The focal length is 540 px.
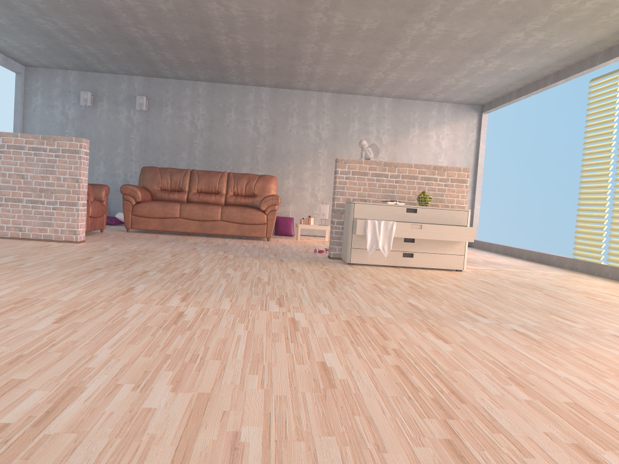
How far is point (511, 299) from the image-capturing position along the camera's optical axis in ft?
12.1

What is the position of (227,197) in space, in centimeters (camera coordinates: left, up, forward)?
(122, 51, 799)

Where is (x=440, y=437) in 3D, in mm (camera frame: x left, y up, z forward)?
(-328, -514, 1342)

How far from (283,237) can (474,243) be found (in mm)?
3318

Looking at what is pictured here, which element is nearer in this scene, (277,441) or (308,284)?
(277,441)

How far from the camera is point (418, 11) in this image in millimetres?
5141

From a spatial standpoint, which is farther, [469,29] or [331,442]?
[469,29]

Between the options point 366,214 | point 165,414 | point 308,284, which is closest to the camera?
point 165,414

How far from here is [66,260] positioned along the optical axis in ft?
13.4

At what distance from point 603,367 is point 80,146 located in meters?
4.92

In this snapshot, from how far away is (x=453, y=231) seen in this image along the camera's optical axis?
500 cm

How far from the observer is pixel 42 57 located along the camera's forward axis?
8.02m

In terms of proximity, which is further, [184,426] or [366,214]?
[366,214]

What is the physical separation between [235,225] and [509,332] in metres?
5.22

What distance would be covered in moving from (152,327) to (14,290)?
3.48ft

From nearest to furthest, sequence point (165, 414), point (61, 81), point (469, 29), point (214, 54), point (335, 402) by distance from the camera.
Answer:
1. point (165, 414)
2. point (335, 402)
3. point (469, 29)
4. point (214, 54)
5. point (61, 81)

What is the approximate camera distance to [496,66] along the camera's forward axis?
6.81 m

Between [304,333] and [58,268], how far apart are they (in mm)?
2174

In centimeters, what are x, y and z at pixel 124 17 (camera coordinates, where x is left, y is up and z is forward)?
(204, 237, 591)

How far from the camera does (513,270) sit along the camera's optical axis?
5.70 meters

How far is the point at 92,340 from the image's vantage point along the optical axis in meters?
1.98

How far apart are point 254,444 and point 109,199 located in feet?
27.7

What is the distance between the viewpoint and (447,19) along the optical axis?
17.3 ft
